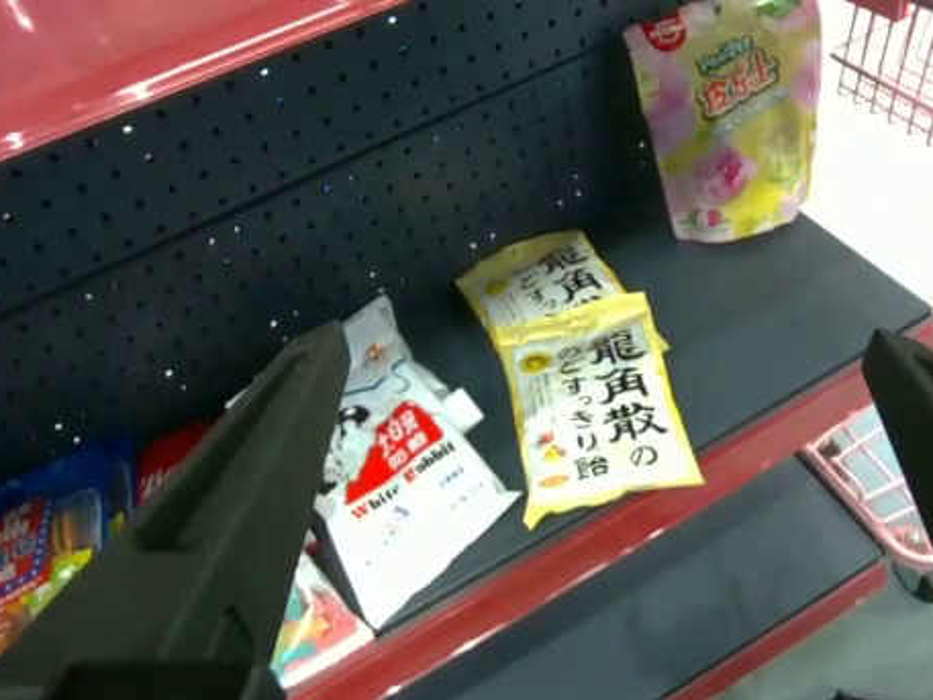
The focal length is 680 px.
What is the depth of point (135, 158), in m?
0.46
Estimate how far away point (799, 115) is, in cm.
59.4
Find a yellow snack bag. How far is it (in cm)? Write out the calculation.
Location: (599, 427)
Endpoints: (517, 425), (667, 387)
Size in the image = sqrt((667 - 517)**2 + (425 - 387)**2) = 155 px
Actual size ~ 12.0 cm
Depth = focal length * actual size / size in the image = 680 * 12.0 / 155 = 52.6 cm
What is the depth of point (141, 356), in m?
0.56
